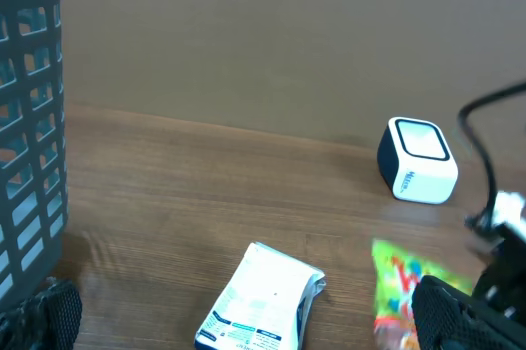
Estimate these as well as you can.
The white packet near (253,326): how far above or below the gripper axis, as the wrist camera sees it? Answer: Offset is 5.5 inches down.
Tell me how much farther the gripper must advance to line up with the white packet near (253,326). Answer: About 4.1 inches along the axis.
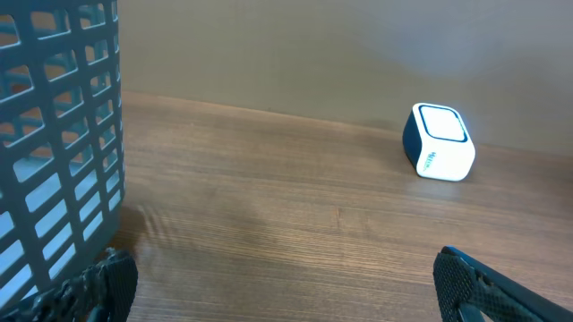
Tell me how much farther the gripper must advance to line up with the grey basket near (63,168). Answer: About 3.8 inches along the axis.
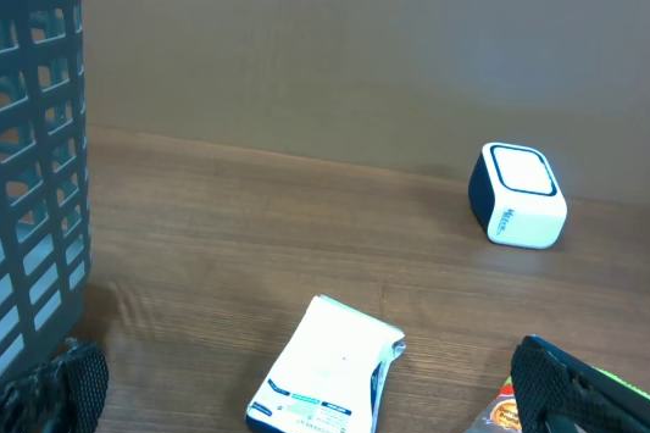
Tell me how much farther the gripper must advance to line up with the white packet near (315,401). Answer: About 4.0 inches along the axis.
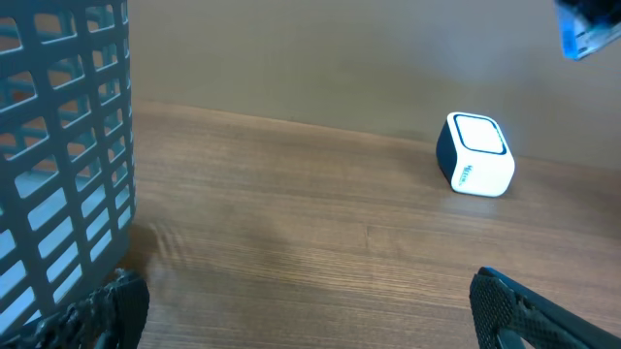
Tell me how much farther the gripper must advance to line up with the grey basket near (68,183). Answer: About 3.8 inches along the axis.
